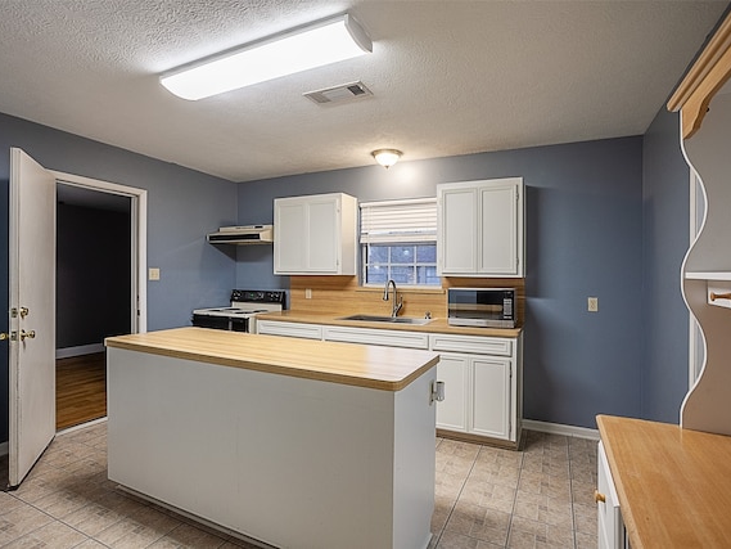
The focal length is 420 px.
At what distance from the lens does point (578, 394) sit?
11.5 ft

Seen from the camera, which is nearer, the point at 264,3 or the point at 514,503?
the point at 264,3

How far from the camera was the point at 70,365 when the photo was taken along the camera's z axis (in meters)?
5.52

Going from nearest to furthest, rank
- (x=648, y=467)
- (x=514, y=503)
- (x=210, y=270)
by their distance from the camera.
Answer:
1. (x=648, y=467)
2. (x=514, y=503)
3. (x=210, y=270)

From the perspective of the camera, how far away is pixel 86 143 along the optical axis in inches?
135

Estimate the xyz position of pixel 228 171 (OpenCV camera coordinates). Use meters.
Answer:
(-1.51, -1.13, 4.57)

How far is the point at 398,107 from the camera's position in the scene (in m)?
2.78

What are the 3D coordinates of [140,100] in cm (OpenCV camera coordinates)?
(-145, -111, 266)

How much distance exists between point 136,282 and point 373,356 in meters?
2.89

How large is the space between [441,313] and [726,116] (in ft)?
9.67

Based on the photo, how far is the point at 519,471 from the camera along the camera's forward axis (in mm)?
2858

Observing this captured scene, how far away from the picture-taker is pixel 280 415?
6.06ft

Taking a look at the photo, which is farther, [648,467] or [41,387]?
[41,387]

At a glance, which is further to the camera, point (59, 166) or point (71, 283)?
point (71, 283)

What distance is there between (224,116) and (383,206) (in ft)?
6.04

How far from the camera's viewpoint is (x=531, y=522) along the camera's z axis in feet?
7.41

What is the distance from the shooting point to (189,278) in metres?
4.43

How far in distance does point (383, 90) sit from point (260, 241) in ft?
8.10

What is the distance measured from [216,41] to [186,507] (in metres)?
2.32

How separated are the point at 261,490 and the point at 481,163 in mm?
3161

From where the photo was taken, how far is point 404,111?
2.84 metres

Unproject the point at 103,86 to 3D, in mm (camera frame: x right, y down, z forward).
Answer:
(-1561, -1116, 2456)

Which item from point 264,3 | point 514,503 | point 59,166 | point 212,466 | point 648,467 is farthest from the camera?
point 59,166
